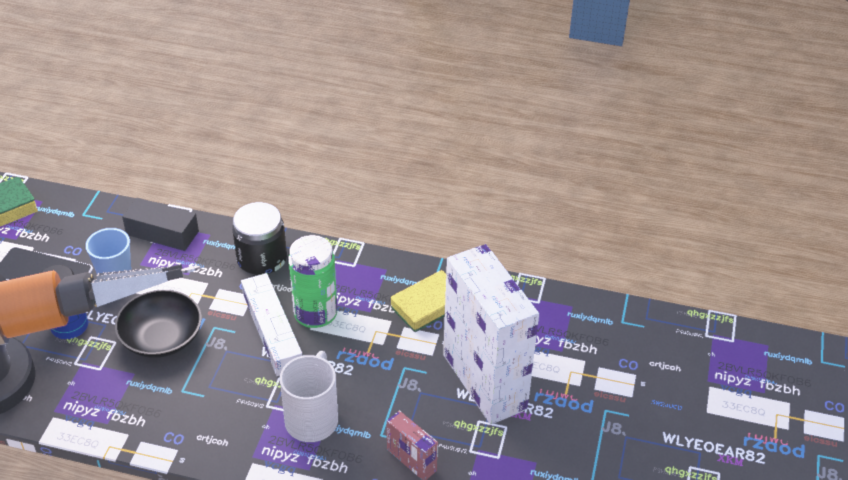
Input: Where along the depth axis is the block at (160, 224), counting from the camera (centimeters)?
Output: 207 cm.
Input: The sponge at (422, 302) — depth (centimeters)?
Output: 197 cm.
Input: Say which is nearer to the lens: the jar at (313, 281) or the surface at (118, 38).
Output: The jar at (313, 281).
Input: Please determine whether the surface at (411, 249) is closer to the camera than the surface at (282, 328). Return a boolean.
Output: False
Input: Length of the straight line joining the cup at (109, 250) and the sponge at (422, 302) (centimeters)?
Output: 52 cm.
